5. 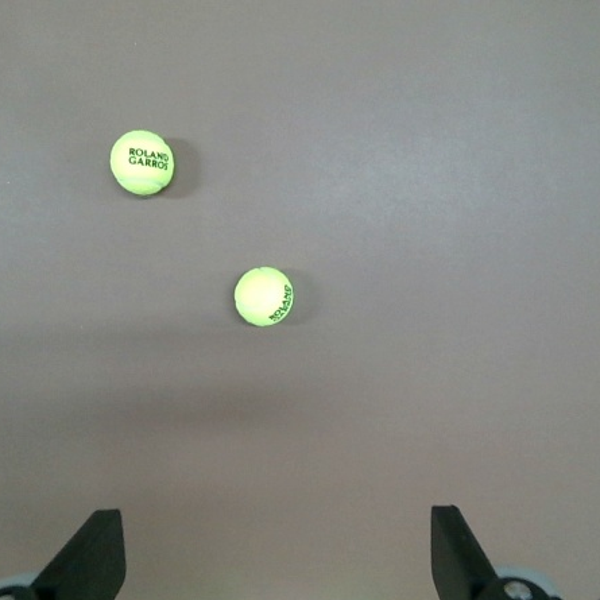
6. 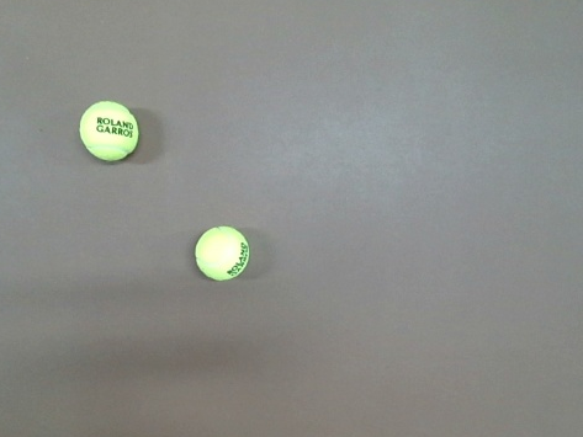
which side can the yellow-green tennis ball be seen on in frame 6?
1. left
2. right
1. left
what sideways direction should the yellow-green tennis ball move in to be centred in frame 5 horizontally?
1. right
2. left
1. right
